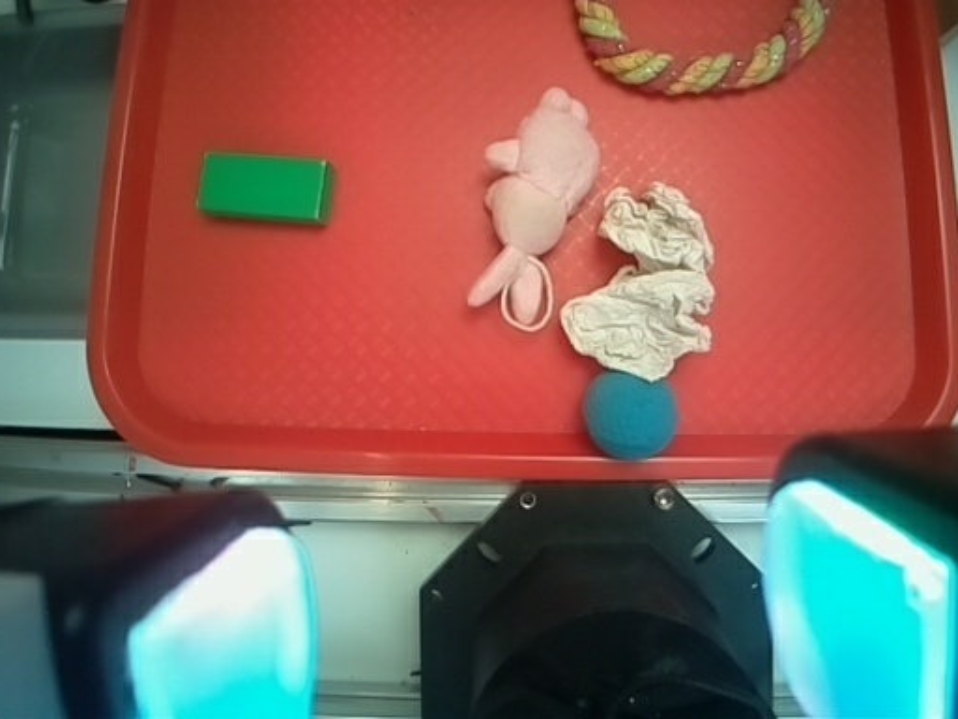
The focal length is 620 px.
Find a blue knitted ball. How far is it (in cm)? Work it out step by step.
Position in the image: (629, 416)
Edges: (585, 408), (677, 427)
Size in pixels = sqrt((677 - 585)^2 + (427 - 408)^2) = 94 px
Physical size ≈ 4.0 cm
Depth = focal length * physical size / size in pixels = 620 * 4.0 / 94 = 26.4 cm
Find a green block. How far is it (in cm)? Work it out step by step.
Position in the image: (266, 188)
Edges: (198, 184), (332, 193)
Size in pixels = sqrt((332 - 198)^2 + (193 - 184)^2) = 134 px
Physical size ≈ 6.4 cm
Depth = focal length * physical size / size in pixels = 620 * 6.4 / 134 = 29.6 cm
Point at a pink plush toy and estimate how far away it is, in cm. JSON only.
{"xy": [532, 206], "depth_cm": 26.5}
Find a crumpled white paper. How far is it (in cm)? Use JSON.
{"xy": [646, 289], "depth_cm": 26.3}
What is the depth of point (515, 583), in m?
0.25
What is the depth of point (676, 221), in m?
0.27
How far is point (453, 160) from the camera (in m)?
0.29
